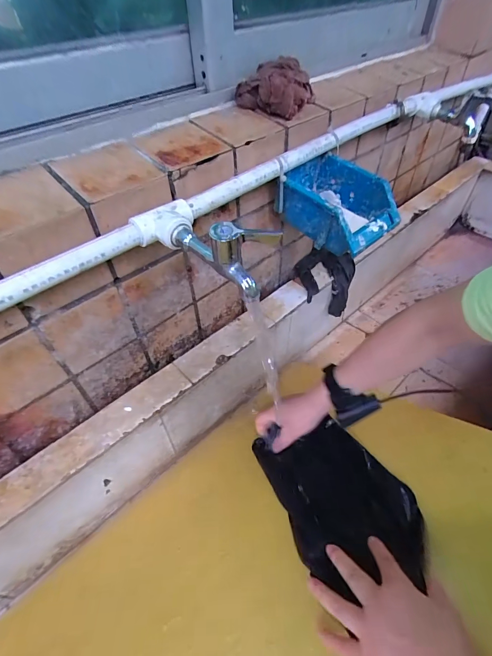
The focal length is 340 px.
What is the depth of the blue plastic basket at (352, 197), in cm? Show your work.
Endpoints: (282, 212), (399, 212)
Real span ~ 18.4 cm
Apparent span = 399 - 282 = 117 px
Depth = focal length * real span / apparent span = 340 * 18.4 / 117 = 53.5 cm
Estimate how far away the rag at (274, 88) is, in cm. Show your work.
Endpoints: (234, 94), (313, 94)
Real span ~ 12.1 cm
Apparent span = 313 - 234 = 79 px
Depth = focal length * real span / apparent span = 340 * 12.1 / 79 = 52.1 cm
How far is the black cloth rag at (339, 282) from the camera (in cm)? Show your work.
Endpoints: (328, 251), (328, 314)
Real span ~ 13.2 cm
Apparent span = 314 - 251 = 63 px
Depth = focal length * real span / apparent span = 340 * 13.2 / 63 = 71.2 cm
